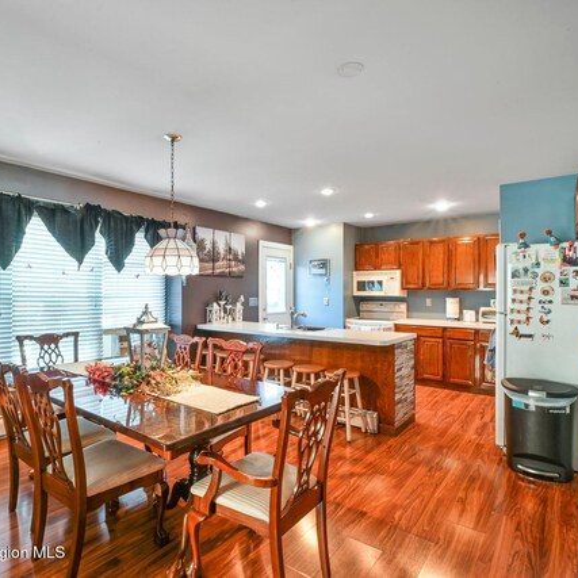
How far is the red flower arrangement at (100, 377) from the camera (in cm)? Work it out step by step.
Opposite edges: (100, 361), (100, 393)
Actual span ≈ 20.3 cm
Span in pixels = 393 - 361 = 32 px
Focal length ≈ 390 px
Depth = focal length × actual span / span in pixels = 390 × 20.3 / 32 = 247.4 cm
